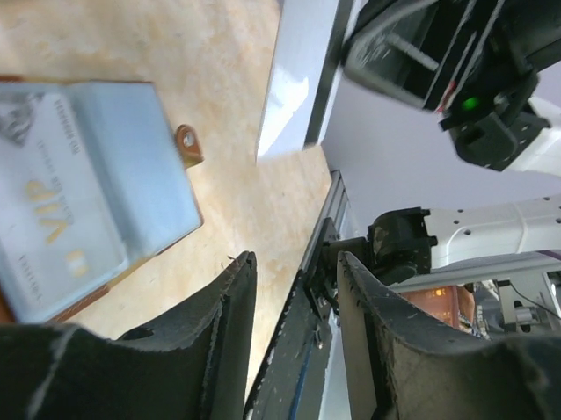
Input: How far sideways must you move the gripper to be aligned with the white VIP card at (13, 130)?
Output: Left by 4.4 inches.
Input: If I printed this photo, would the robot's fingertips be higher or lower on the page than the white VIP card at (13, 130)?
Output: Lower.
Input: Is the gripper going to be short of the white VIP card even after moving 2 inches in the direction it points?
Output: No.
